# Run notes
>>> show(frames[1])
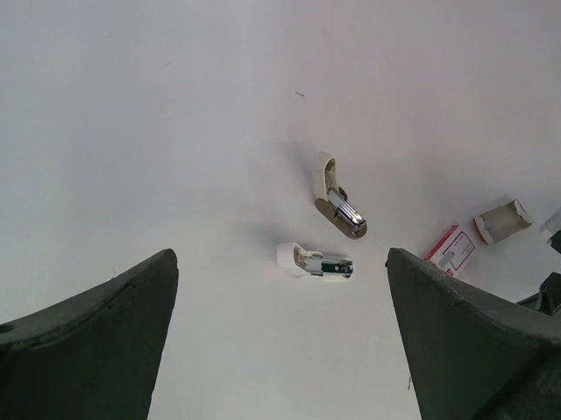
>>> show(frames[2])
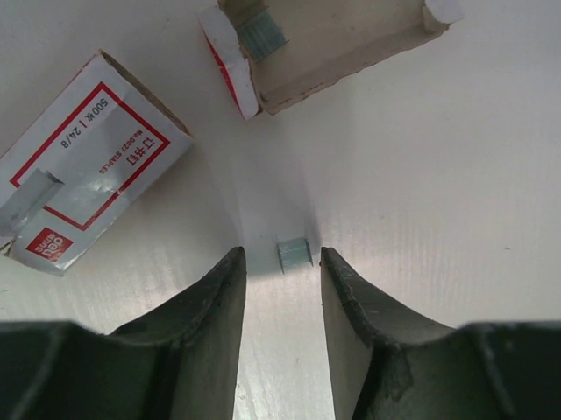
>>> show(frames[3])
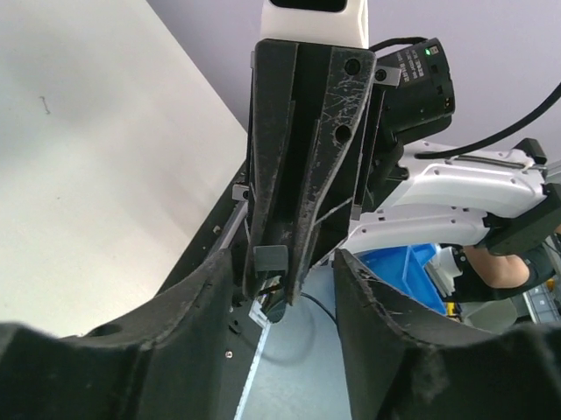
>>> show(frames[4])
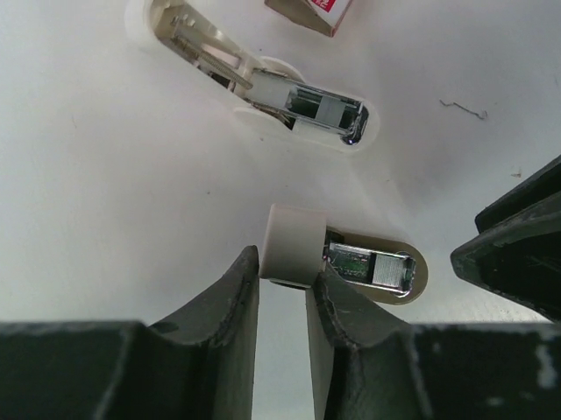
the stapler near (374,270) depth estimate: 7in
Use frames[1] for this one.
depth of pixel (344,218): 16in
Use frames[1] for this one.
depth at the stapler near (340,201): 16in
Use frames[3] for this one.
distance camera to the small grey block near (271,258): 6in
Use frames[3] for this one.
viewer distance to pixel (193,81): 25in
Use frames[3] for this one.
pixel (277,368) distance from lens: 21in
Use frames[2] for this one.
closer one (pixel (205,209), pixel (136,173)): Pixel (136,173)
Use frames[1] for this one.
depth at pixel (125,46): 17in
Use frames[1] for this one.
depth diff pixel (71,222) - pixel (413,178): -4in
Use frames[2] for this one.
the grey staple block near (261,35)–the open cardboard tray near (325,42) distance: 1in
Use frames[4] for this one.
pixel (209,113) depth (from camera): 8in
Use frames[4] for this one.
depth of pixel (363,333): 3in
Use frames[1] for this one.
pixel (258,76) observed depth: 18in
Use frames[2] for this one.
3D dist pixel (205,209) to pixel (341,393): 3in
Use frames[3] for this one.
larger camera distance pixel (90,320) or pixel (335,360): Pixel (335,360)
